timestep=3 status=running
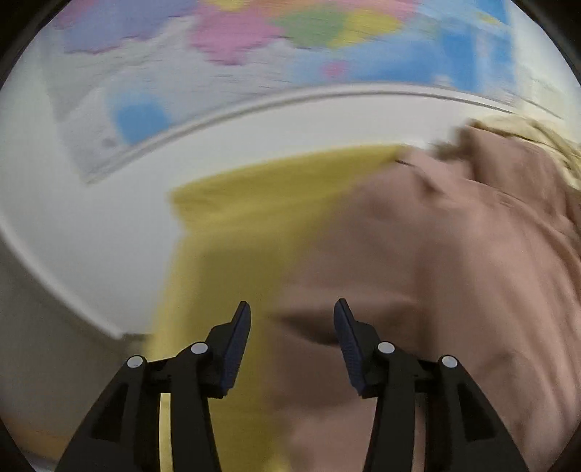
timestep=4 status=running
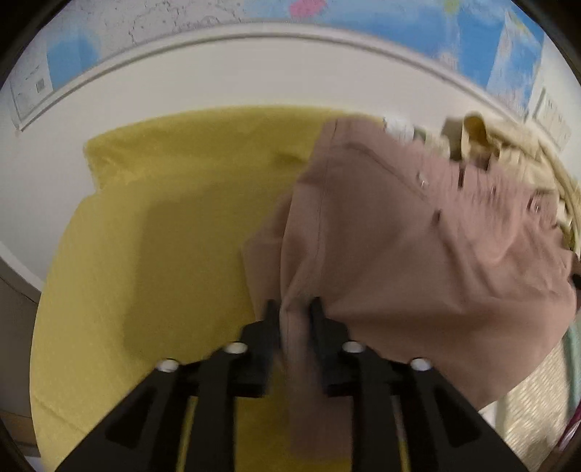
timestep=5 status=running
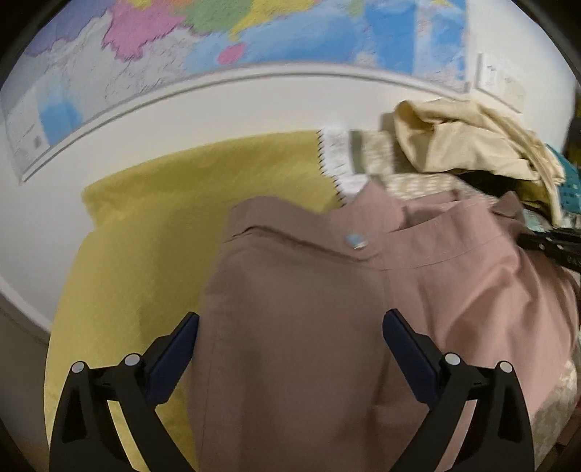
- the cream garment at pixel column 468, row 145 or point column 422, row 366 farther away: the cream garment at pixel column 468, row 145
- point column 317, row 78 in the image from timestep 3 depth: 10.0 inches
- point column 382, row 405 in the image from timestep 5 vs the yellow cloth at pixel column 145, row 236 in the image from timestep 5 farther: the yellow cloth at pixel column 145, row 236 in the image from timestep 5
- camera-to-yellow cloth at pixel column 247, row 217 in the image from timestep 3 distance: 12.9 inches
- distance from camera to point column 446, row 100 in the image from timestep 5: 9.7 inches
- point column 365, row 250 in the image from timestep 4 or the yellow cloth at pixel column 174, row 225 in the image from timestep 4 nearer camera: point column 365, row 250 in the image from timestep 4
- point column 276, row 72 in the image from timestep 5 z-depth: 8.7 inches
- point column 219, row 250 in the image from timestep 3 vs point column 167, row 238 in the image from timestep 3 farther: point column 167, row 238 in the image from timestep 3
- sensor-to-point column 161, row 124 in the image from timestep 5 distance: 9.6 inches
